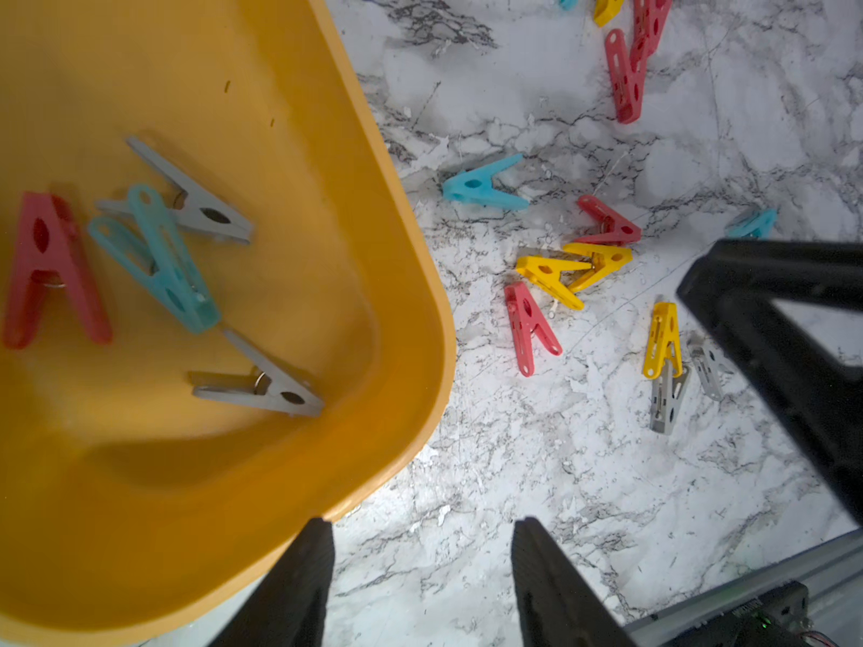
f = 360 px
Operator: If a perception system reported the grey clothespin at (206,214)'s side relative to the gripper in the camera view without error, which side would it report, right or left?
Robot: Left
Operator: Suppose both were swapped for identical balls at the same spots. Which ball would appear tinier, the teal clothespin at (159,263) or the yellow clothespin at (662,344)?
Robot: The yellow clothespin
Operator: The arm nudges the teal clothespin at (159,263) directly toward the yellow clothespin at (662,344). In which image direction does the teal clothespin at (159,263) move, right or left?
Robot: Right
Operator: To lose sight of the grey clothespin at (206,214) as quickly as possible by panning, which way should the camera go, right or left?
Robot: Right
Operator: If the image were wrongly displayed as its mirror image, which way would one look from the yellow clothespin at (662,344) to find the teal clothespin at (159,263), right or left?
Robot: Right
Operator: Flicking between left and right images of a stereo camera here, which would appear to jump more: the teal clothespin at (159,263) or the yellow clothespin at (662,344)?
Robot: The teal clothespin
